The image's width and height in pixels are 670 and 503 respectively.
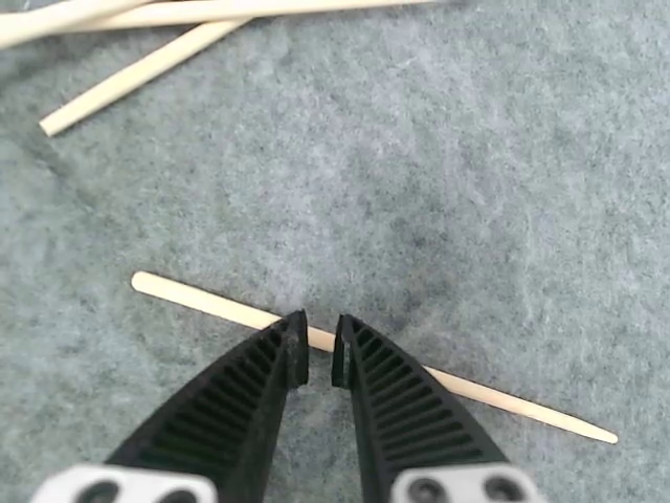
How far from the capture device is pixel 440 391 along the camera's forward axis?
0.097 metres

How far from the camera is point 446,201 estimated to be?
0.177 m

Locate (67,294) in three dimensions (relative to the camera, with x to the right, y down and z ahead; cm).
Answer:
(-7.4, 1.2, 12.6)

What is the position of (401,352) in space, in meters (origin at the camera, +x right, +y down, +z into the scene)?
(0.013, 0.024, 0.112)

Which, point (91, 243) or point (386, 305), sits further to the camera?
point (386, 305)

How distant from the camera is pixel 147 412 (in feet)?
0.425

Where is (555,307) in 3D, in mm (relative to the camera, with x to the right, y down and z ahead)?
(84, 22, 189)

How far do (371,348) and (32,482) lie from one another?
0.092 m

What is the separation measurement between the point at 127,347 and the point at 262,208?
2.20 inches

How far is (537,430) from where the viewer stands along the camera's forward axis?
17.7cm

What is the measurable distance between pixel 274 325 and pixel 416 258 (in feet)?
0.213

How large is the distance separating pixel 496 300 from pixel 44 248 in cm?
14.8

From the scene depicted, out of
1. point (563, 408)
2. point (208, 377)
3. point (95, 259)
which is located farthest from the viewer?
point (563, 408)

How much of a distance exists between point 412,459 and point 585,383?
0.455 ft

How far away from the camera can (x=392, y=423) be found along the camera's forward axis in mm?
89

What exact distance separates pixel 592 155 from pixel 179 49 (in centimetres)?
17.3

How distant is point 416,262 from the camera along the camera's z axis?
16.8 centimetres

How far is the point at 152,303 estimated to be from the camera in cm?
13.4

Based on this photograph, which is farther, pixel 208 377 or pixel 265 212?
pixel 265 212

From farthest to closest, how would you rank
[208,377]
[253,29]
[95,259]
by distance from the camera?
1. [253,29]
2. [95,259]
3. [208,377]

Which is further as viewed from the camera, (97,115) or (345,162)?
(345,162)

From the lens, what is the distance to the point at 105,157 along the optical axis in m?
0.135

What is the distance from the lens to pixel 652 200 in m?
0.220
